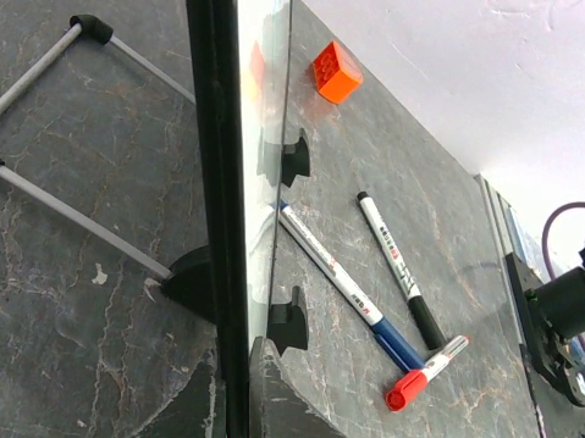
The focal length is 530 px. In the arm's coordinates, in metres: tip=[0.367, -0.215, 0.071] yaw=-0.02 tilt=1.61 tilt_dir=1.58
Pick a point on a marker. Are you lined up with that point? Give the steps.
Marker: pixel (417, 305)
Where the gripper would land, going straight down: (136, 435)
Gap right in the picture ≈ 0.203 m
Gap up in the picture ≈ 0.160 m
Picture right, in the arm's axes = (cos(yaw), sin(yaw)) = (cos(-0.02), sin(-0.02)) = (1.000, -0.020)
Picture up, in the arm's axes = (-sin(yaw), cos(yaw)) = (0.020, 1.000)
Move = gap right * picture right + gap up * picture up = 0.203 * (1.000, -0.020) + 0.160 * (0.020, 1.000) = (0.206, 0.156) m
Goal = tip + move = (0.367, -0.215) + (0.206, 0.156) = (0.573, -0.059) m
Length of the move = sqrt(0.206^2 + 0.156^2) = 0.258 m
Lined up (within 0.02 m)? 0.258 >= 0.02, so no
